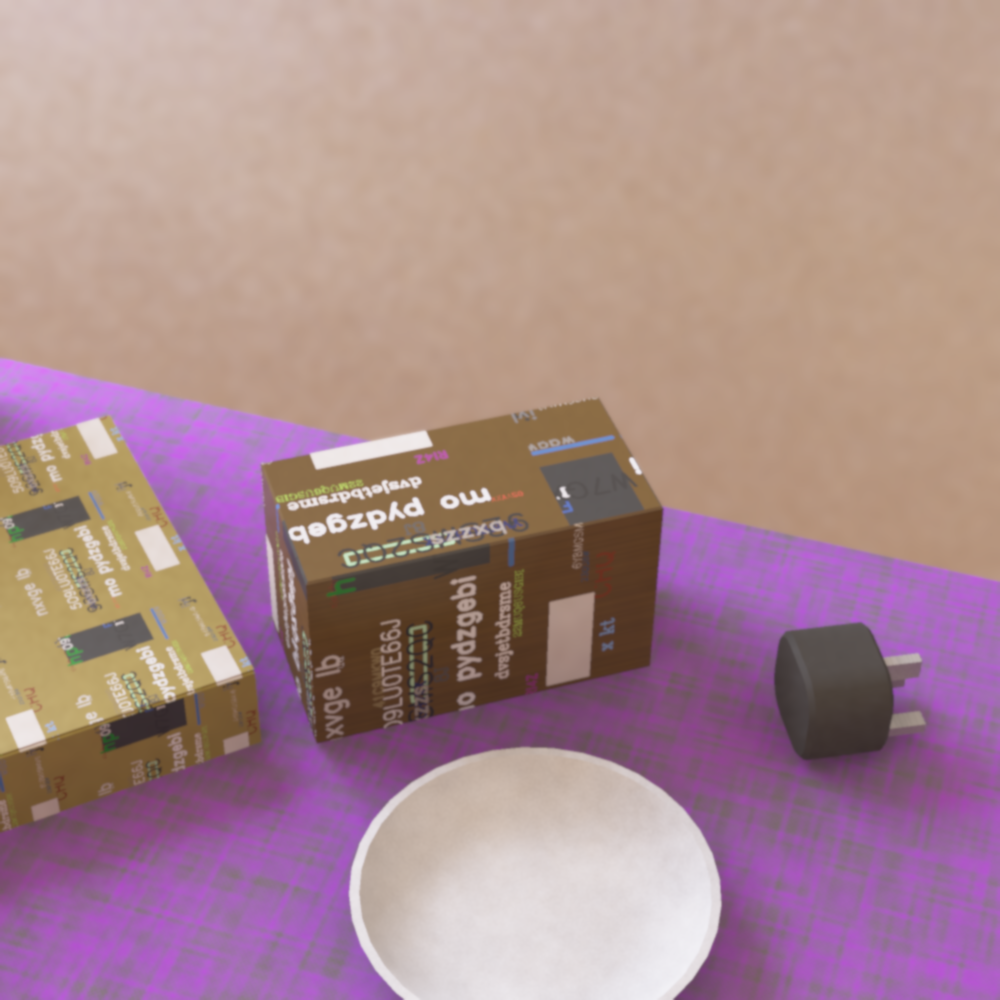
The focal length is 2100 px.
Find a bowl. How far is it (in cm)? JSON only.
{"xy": [534, 883], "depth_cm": 68.8}
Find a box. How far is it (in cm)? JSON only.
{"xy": [461, 566], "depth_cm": 70.3}
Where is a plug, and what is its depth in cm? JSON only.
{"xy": [841, 691], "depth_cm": 71.1}
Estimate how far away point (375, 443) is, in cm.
73.9
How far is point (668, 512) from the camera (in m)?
0.83
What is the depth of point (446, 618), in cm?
71.7
